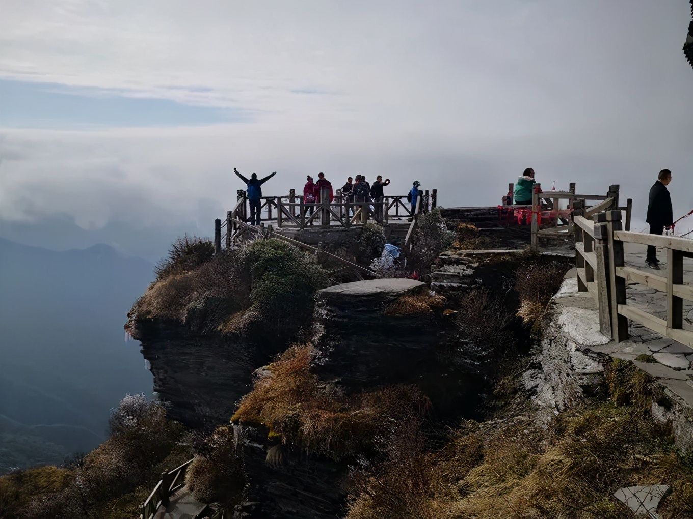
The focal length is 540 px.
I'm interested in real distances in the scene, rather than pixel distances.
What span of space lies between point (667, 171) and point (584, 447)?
4.89 metres

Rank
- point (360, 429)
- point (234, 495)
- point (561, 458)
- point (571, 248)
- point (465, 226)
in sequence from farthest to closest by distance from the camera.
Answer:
point (465, 226)
point (234, 495)
point (571, 248)
point (360, 429)
point (561, 458)

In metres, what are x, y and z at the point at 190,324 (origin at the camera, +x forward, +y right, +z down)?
(17.34, -5.00, 2.10)

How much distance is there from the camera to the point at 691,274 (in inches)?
311

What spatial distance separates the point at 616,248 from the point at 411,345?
223 inches

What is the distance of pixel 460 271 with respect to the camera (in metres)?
11.3

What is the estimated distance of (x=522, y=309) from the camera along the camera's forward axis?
983 centimetres

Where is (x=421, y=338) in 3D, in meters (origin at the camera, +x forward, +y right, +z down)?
(10.89, 1.50, 1.60)

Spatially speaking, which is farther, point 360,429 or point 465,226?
point 465,226

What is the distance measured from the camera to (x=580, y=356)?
639 centimetres

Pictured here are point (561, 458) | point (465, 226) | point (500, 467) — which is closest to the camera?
point (561, 458)

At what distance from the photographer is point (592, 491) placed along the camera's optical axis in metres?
4.77

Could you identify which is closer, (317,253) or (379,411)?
(379,411)

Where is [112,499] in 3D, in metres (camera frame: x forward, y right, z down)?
(17.61, -7.63, 7.85)

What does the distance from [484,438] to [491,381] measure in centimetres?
175

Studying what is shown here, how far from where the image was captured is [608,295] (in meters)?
6.19

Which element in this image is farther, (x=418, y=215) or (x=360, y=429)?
(x=418, y=215)

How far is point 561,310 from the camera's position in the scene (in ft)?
25.1

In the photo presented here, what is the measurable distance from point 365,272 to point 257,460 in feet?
27.7

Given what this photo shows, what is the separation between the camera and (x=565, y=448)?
5.43 meters

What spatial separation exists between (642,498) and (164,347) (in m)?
16.8

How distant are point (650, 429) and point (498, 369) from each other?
493 cm

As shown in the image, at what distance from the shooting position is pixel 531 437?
22.1ft
